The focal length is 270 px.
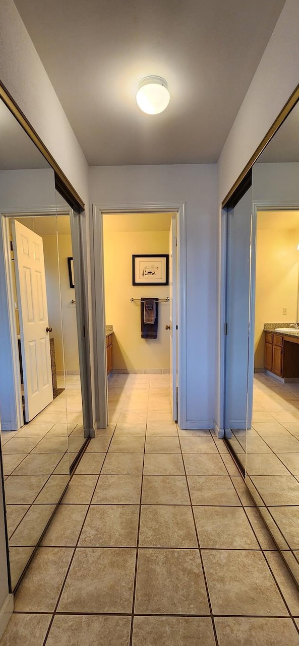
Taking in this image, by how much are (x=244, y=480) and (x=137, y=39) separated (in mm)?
2500

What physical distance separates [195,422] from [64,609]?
173 cm

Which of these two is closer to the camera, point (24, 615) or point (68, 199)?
point (24, 615)

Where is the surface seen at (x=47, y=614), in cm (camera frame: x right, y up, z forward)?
(-39, -110, 99)

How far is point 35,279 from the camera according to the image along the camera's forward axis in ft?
4.64

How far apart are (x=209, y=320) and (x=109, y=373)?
2747mm

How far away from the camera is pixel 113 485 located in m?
1.72

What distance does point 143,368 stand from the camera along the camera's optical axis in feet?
15.8

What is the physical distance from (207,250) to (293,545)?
81.1 inches

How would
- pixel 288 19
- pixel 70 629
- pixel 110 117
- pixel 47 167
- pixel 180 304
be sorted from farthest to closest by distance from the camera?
pixel 180 304
pixel 110 117
pixel 47 167
pixel 288 19
pixel 70 629

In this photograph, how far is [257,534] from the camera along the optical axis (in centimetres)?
134

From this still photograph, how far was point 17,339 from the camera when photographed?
1.19 meters

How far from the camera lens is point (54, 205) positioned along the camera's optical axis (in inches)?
64.4

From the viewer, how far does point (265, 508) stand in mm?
1454

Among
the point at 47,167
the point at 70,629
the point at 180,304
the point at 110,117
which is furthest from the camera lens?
the point at 180,304

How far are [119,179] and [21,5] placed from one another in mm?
1263

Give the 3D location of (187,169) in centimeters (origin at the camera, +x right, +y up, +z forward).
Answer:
(33, 132, 239)

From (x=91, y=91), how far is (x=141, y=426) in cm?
258

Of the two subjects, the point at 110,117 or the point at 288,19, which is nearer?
the point at 288,19

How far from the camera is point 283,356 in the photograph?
143 cm

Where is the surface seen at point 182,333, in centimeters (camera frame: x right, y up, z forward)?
(30, -10, 246)

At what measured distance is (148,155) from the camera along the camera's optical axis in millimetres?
2247

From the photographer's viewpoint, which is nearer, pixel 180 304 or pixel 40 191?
pixel 40 191
